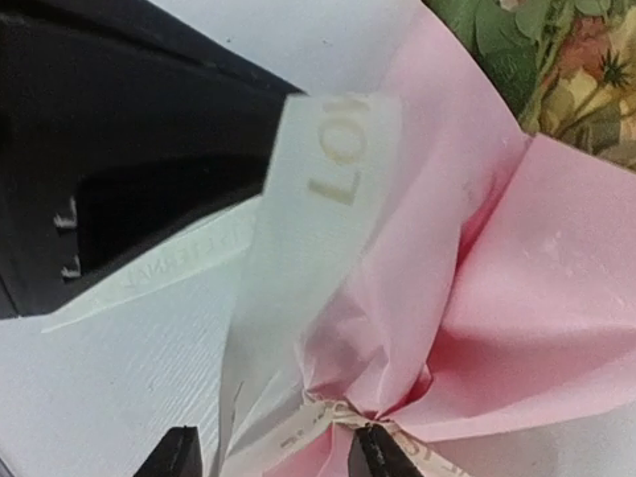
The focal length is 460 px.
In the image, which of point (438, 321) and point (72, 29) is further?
point (438, 321)

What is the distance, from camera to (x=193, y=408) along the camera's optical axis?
228 mm

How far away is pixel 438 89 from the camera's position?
0.162 m

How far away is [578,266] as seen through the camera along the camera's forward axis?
0.127 meters

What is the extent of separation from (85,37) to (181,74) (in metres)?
0.018

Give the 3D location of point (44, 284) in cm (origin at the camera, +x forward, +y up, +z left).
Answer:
(8.1, -1.0, 5.6)

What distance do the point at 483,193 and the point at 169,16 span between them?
0.113m

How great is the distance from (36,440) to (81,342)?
8.2cm

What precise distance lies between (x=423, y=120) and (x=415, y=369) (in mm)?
89

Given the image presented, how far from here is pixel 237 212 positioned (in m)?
0.246

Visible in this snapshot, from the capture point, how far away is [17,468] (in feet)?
0.784

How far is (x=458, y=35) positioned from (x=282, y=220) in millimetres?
147

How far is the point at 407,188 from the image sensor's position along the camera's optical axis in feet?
0.512

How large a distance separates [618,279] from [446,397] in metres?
0.068

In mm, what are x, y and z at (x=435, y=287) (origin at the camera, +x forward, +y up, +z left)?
(147, -16, -39)

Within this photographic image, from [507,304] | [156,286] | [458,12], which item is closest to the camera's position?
[507,304]

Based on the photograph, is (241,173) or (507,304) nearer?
(241,173)

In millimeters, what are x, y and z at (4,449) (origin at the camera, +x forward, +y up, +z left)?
(243, -154, 215)

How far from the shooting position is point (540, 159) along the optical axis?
13.0 cm

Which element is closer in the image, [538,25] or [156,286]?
[538,25]

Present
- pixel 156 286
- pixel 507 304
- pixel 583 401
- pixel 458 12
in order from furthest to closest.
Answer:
pixel 156 286, pixel 458 12, pixel 507 304, pixel 583 401

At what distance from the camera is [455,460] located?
201 millimetres

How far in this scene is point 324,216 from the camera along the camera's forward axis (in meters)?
0.088
